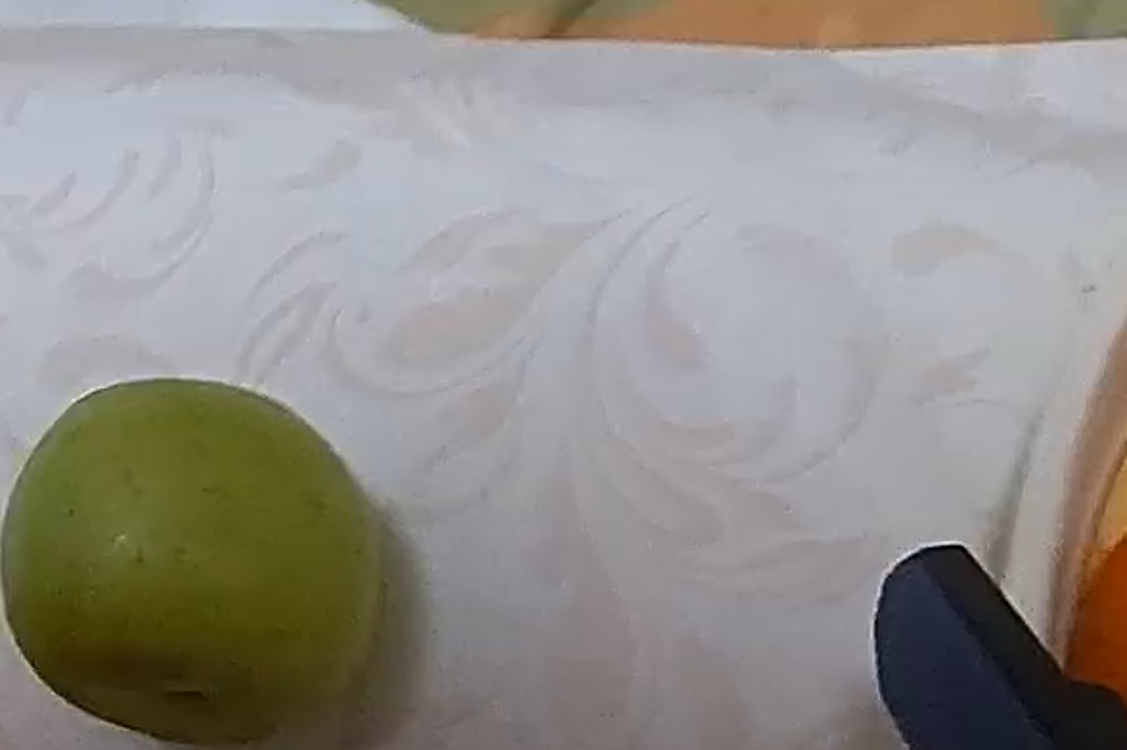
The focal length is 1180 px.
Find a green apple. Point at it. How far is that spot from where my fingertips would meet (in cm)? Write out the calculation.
Where the fingertips would meet: at (402, 556), depth ≈ 12.9 cm
Green apple: at (182, 544), depth ≈ 13.5 cm
Ahead = object depth − fingertip depth = 13.5 − 12.9 = 0.6 cm
Right of the fingertips ≈ -2.6 cm
Down from the fingertips ≈ 0.0 cm
Distance = √(ahead² + right² + down²) = √(0.6² + (-2.6)² + 0.0²) = 2.7 cm
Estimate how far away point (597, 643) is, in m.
0.166
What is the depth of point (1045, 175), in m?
0.195
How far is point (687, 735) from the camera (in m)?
0.157
